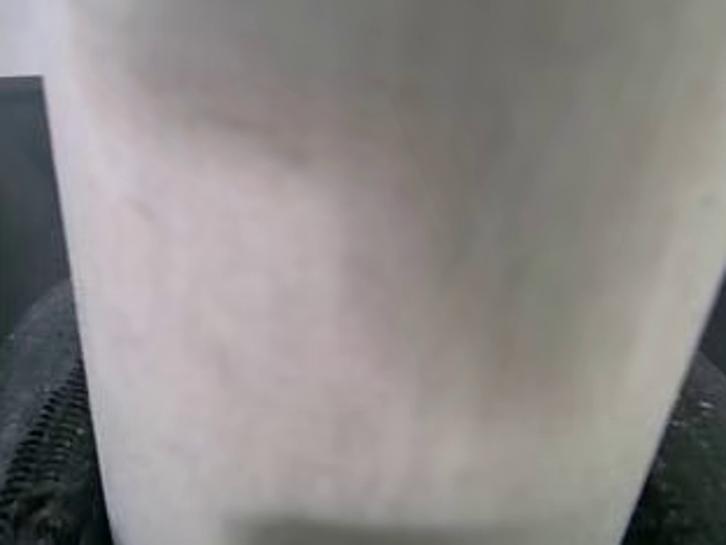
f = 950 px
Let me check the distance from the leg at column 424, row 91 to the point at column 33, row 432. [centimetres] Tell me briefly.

The distance is about 3.7 centimetres.

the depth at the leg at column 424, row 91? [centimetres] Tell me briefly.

Roughly 4.6 centimetres.

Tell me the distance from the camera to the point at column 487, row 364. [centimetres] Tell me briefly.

Roughly 5.3 centimetres from the viewpoint.

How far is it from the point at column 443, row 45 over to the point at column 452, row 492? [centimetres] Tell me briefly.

Around 2.6 centimetres.

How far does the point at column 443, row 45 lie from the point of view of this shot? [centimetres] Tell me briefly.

It's 4.4 centimetres away.

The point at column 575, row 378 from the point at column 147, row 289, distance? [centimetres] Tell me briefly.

Estimated: 2.4 centimetres.

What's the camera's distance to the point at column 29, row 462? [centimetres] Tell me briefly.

Maybe 6.3 centimetres.

